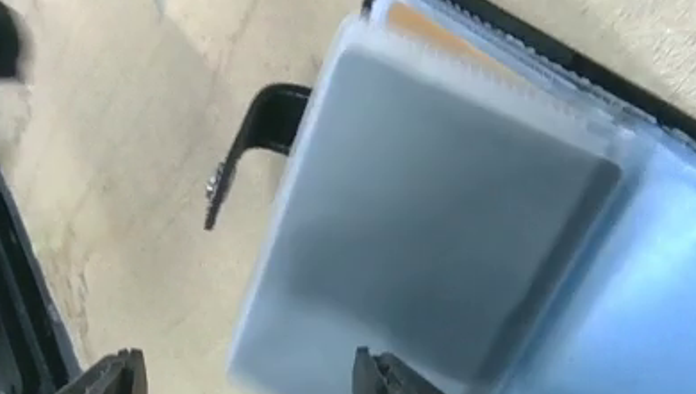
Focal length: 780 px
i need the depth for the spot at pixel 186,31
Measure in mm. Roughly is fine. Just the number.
256
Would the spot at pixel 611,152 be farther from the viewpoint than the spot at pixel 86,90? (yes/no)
No
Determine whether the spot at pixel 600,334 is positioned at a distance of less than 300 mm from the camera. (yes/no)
Yes
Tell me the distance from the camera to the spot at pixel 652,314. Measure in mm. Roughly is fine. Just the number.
133
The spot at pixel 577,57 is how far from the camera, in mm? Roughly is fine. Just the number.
149
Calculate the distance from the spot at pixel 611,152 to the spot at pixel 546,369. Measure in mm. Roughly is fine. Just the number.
42
